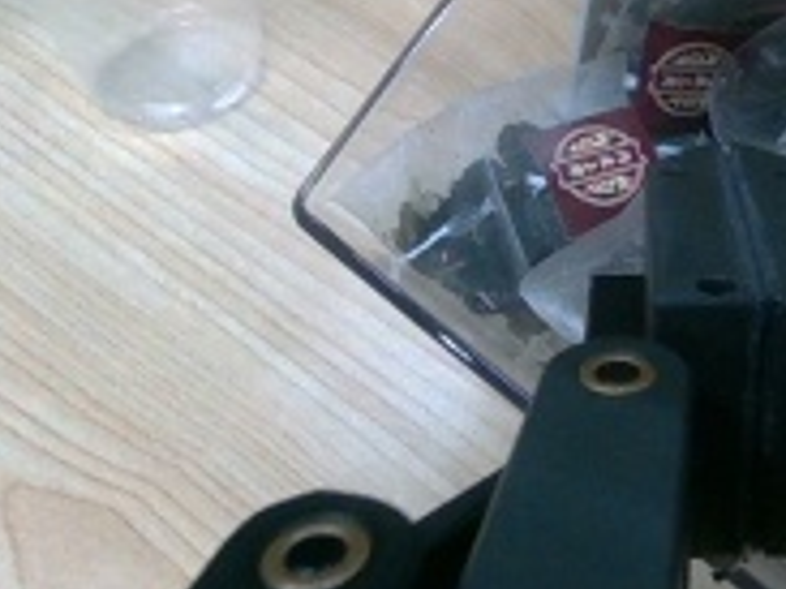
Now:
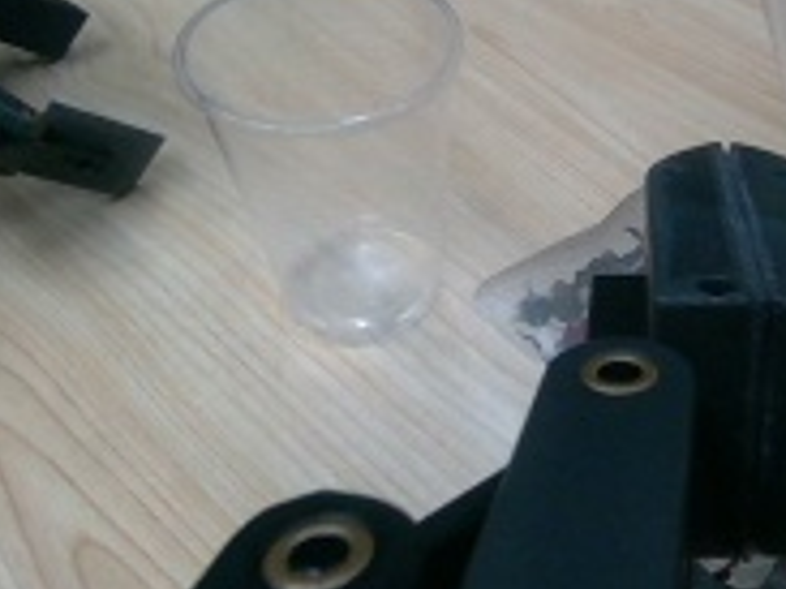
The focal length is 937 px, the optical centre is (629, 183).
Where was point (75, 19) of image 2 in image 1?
out of view
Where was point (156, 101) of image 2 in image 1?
out of view
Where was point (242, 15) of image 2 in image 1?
out of view
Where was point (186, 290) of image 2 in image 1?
out of view
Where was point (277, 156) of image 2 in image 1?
out of view
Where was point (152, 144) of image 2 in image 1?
out of view
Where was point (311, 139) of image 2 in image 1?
out of view
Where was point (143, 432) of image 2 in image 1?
out of view
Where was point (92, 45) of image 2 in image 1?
out of view
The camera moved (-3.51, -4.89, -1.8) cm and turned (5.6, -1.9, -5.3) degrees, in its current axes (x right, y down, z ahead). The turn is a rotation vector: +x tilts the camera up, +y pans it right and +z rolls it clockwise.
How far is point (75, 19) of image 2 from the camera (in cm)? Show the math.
Same point in image 1: out of view, so can't triangulate
Depth ≈ 36.1 cm
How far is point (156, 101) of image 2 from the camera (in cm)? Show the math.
Same point in image 1: out of view, so can't triangulate
Depth ≈ 35.4 cm
